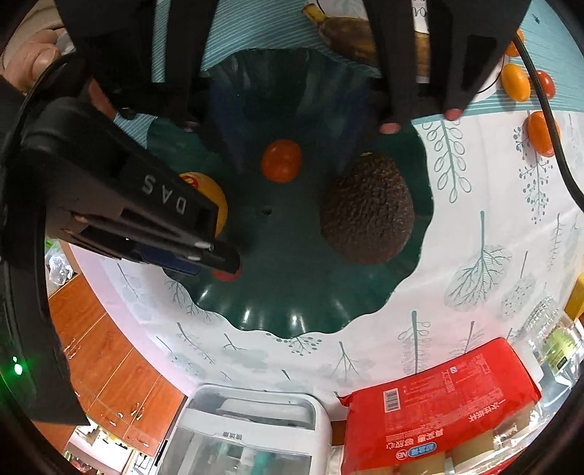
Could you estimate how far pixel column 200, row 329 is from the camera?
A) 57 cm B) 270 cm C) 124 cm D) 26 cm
D)
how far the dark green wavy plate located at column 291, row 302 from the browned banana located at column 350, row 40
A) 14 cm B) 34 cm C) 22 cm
C)
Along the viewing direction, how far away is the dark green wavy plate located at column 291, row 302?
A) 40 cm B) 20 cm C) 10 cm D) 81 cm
B)
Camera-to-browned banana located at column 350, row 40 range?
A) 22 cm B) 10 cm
B)
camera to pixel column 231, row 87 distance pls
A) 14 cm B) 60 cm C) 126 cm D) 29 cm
A)
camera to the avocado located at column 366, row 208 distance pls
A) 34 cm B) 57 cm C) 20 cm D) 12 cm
D)
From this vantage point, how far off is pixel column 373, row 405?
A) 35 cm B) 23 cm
B)
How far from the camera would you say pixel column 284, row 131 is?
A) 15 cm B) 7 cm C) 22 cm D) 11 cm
A)
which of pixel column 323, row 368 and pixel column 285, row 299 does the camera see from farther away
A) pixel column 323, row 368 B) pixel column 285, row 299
A)
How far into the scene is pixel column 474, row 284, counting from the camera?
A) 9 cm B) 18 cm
B)
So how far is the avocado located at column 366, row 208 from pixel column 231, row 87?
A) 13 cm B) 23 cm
A)
